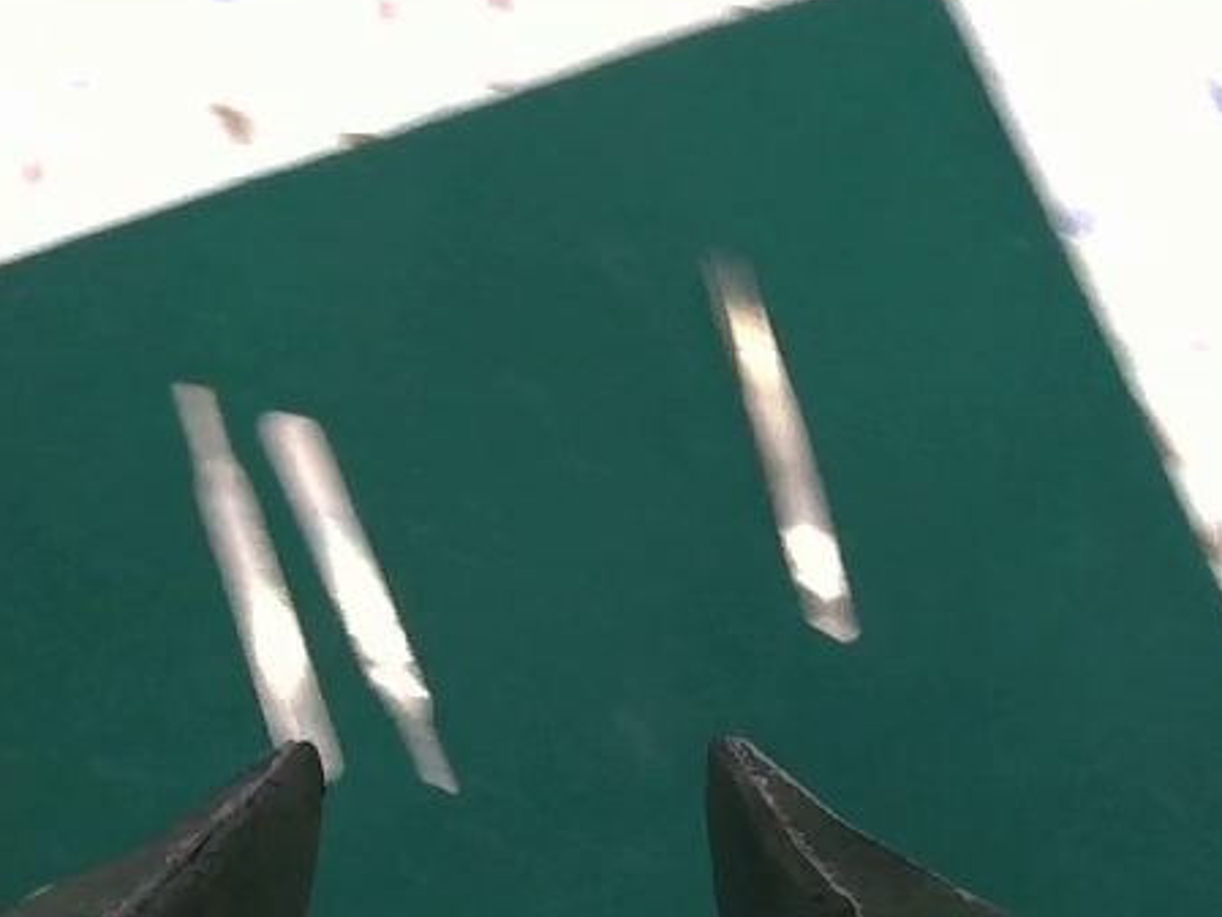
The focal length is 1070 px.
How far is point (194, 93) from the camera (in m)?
0.33
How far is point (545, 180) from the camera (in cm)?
35.2
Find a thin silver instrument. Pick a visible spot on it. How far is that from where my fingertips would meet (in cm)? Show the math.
Where the fingertips would meet: at (516, 752), depth ≈ 14.8 cm
Thin silver instrument: at (771, 406), depth ≈ 36.1 cm
Forward = object depth - fingertip depth = 36.1 - 14.8 = 21.3 cm
Right of the fingertips ≈ 7.5 cm
Down from the fingertips ≈ -8.2 cm
Straight-line distance = √(forward² + right² + down²) = √(21.3² + 7.5² + (-8.2)²) = 24.0 cm
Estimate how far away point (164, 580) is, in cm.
31.5
